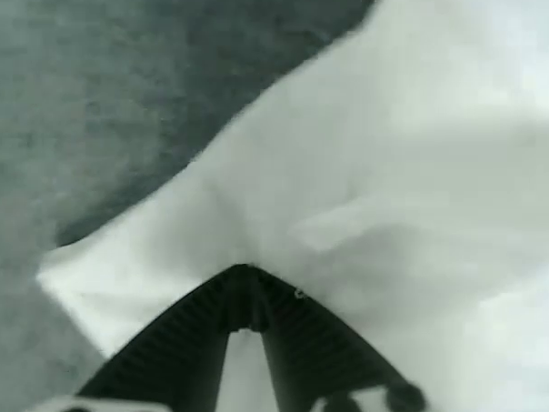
(1) What is the depth value of the white shirt at (419, 151)? A rough figure will do. Tell me briefly.
Solution: Around 14 cm.
(2) Relative to the camera, is the surface at (141, 371) nearer than the surface at (62, 364)? Return a boolean.
Solution: true
(3) Is the surface at (105, 8) set back farther from the camera than the surface at (91, 326)? Return a boolean.
Solution: false
(4) I'd like the distance from the camera to the surface at (217, 102). A rough figure will do. Tell me briefly.
Solution: Looks like 13 cm.
(5) what is distance between the white shirt at (419, 151) and the surface at (14, 397)
A rough figure will do. Tell me briefly.
Solution: Close to 17 cm.
(6) Quick one: depth of the surface at (14, 397)? A rough figure will do. Tell me briefly.
Solution: The surface at (14, 397) sits about 15 cm away.
(7) please estimate depth for the surface at (296, 273)
A rough figure will do. Tell me briefly.
Solution: It's roughly 15 cm from the lens.
